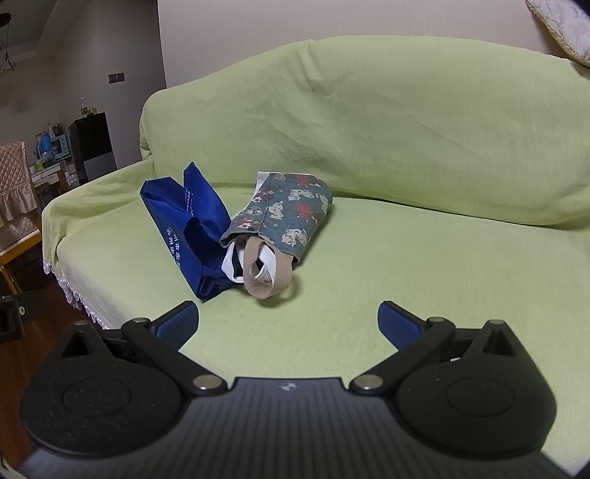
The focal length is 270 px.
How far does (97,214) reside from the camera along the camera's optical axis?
2.602ft

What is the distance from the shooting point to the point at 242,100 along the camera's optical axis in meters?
0.618

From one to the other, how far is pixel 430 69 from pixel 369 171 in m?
0.264

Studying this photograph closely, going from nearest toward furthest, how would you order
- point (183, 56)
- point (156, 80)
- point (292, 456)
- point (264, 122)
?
1. point (292, 456)
2. point (264, 122)
3. point (183, 56)
4. point (156, 80)

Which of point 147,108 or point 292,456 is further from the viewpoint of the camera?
point 147,108

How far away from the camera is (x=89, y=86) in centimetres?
129.2

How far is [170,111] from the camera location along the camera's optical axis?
739 millimetres

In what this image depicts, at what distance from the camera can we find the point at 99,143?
4.764ft

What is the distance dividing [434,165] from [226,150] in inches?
20.62

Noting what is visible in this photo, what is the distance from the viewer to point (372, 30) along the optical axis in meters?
0.480

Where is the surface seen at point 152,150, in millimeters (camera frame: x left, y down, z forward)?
(509, -332, 844)

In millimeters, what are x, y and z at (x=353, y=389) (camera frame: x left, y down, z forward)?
(-14, 35, 57)

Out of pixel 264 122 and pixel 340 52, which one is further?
pixel 264 122

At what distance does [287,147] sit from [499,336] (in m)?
0.614

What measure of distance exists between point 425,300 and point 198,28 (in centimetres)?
103.0

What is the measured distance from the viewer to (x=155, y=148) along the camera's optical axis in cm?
83.3

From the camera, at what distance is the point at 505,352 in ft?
0.211

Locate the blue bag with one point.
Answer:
(184,221)
